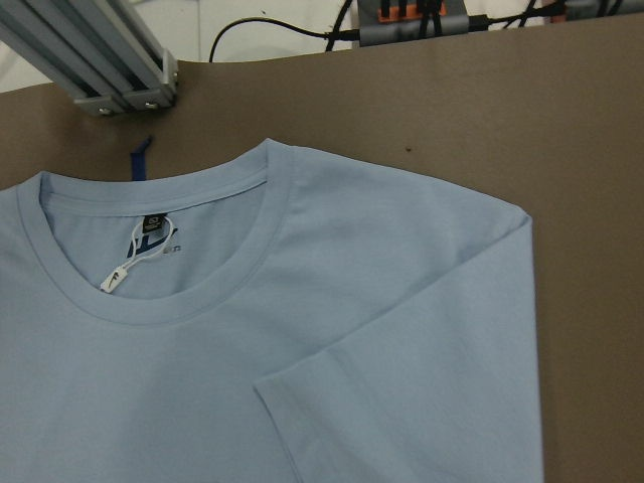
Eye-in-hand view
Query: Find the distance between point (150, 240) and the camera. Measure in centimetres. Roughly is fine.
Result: 31 centimeters
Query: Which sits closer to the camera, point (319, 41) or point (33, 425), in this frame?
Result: point (33, 425)
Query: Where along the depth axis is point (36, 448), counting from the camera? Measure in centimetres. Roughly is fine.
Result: 29 centimeters
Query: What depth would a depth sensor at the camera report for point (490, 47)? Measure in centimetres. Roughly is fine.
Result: 32 centimeters
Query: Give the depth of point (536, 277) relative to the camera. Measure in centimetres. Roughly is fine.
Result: 29 centimeters
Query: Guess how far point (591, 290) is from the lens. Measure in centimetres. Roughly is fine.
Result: 28 centimeters
